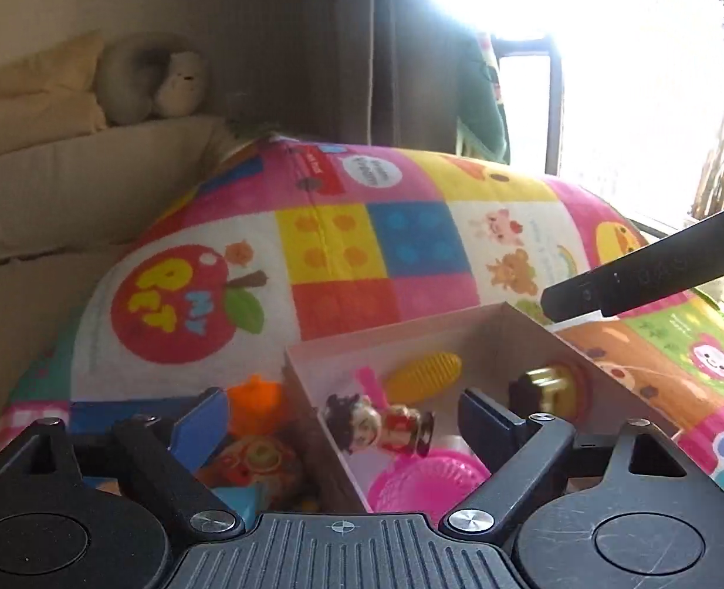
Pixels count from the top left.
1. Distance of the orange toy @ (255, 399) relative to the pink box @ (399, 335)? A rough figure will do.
0.12 m
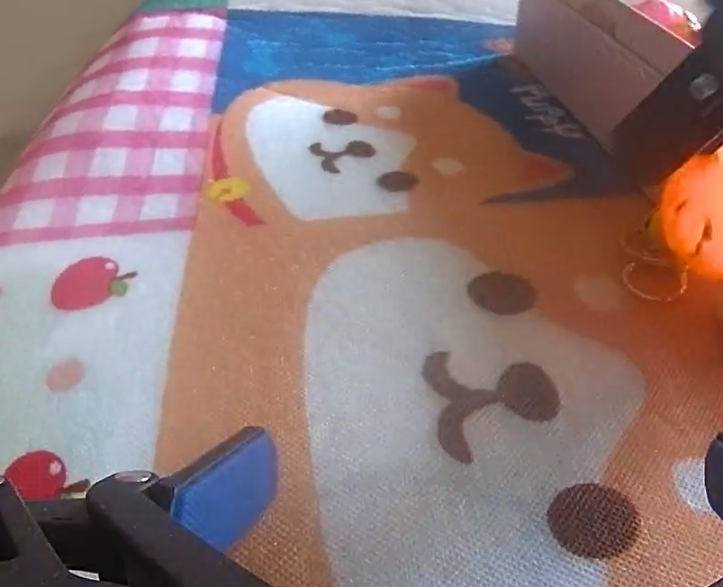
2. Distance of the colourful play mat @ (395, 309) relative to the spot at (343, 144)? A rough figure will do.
0.12 m
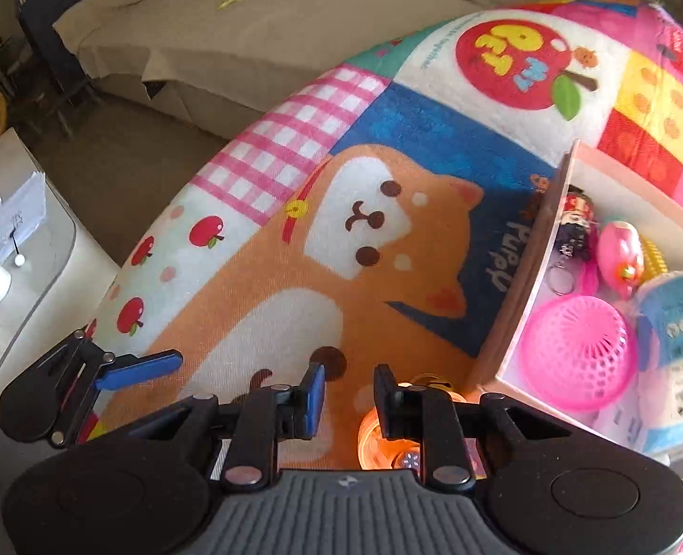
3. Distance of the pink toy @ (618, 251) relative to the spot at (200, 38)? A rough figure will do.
1.00 m
